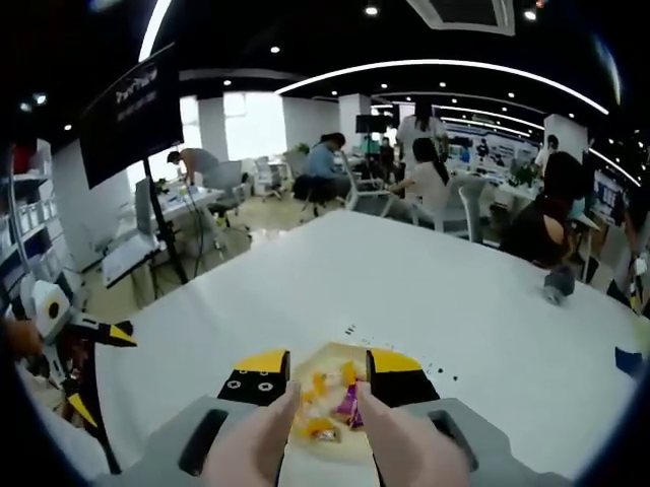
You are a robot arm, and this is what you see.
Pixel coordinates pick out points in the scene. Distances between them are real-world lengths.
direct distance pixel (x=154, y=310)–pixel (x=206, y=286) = 189 millimeters
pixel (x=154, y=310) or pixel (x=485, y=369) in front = Pixel (x=485, y=369)
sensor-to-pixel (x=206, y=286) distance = 557 millimeters
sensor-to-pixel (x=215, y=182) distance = 2589 millimeters
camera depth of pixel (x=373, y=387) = 73 millimeters
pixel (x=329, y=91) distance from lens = 4987 millimeters
